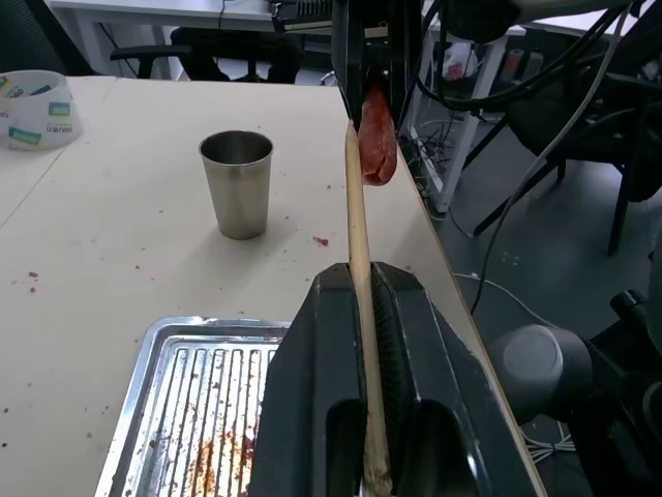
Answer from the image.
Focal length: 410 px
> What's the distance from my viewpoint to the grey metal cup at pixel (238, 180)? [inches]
13.1 in
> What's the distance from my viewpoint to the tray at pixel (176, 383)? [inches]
10.1 in
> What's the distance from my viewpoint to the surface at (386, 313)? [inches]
2.9 in
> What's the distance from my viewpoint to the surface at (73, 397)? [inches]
9.8 in
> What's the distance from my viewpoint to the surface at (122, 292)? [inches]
12.5 in
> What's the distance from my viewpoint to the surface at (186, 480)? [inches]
8.5 in
